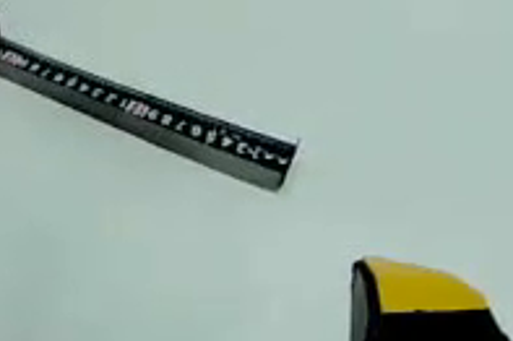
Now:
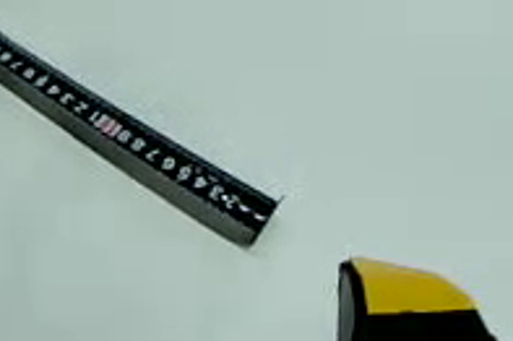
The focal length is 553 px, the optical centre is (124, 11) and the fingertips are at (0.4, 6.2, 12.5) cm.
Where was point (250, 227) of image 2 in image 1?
[277, 171]
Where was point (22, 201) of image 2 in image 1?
[58, 195]
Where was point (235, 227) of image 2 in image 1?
[263, 174]
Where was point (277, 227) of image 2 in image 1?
[298, 168]
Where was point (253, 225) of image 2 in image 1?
[279, 169]
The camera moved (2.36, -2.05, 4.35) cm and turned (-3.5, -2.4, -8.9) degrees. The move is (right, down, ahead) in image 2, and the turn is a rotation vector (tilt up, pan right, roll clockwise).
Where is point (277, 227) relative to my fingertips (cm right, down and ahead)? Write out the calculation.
Same point in image 1: (298, 168)
Lens distortion: large, but it mostly cancels out here
Corrected for the turn = (298, 168) rotated by (3.5, 2.4, 8.9) degrees = (297, 161)
Parallax in y = 161 - 227 = -66 px
Pixels from centre = 161 - 11 = 150 px
Depth = (focal length × move down - pixels from centre × move ahead) / parallax = (553 × (-2.05) - 150 × 4.35) / (-66) = (-1133.65 - 652.5) / (-66) = -1786.15 / (-66) = 27.1 cm
Right of the camera ≈ 8.1 cm
Down from the camera ≈ 11.5 cm
From the fingertips = (right, down, depth) - fingertips = (8.1, 11.5, 27.1) - (0.4, 6.2, 12.5) = (7.7, 5.3, 14.6) cm
Between the fingers? no
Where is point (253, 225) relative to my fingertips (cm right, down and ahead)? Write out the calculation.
Same point in image 1: (279, 169)
Lens distortion: large, but it mostly cancels out here
Corrected for the turn = (279, 169) rotated by (3.5, 2.4, 8.9) degrees = (278, 158)
Parallax in y = 158 - 225 = -67 px
Pixels from centre = 158 - 11 = 147 px
Depth = (focal length × move down - pixels from centre × move ahead) / parallax = (553 × (-2.05) - 147 × 4.35) / (-67) = (-1133.65 - 639.45) / (-67) = -1773.1 / (-67) = 26.5 cm
Right of the camera ≈ 6.7 cm
Down from the camera ≈ 11.0 cm
From the fingertips = (right, down, depth) - fingertips = (6.7, 11.0, 26.5) - (0.4, 6.2, 12.5) = (6.3, 4.8, 14.0) cm
Between the fingers? no
